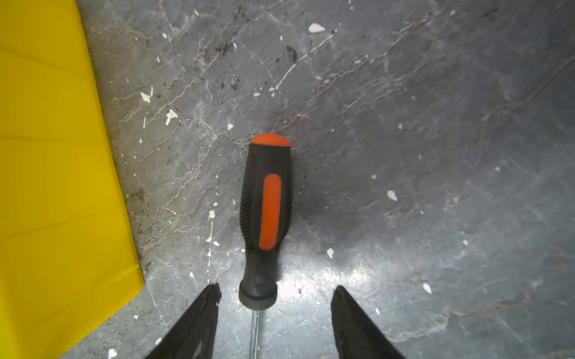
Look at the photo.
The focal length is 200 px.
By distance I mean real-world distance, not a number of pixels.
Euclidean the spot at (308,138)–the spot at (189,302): 14.7 centimetres
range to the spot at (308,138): 12.9 centimetres
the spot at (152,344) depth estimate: 16.6 centimetres
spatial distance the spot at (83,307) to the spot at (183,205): 7.4 centimetres
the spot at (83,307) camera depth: 11.6 centimetres
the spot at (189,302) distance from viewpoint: 15.6 centimetres
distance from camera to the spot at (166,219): 15.3 centimetres
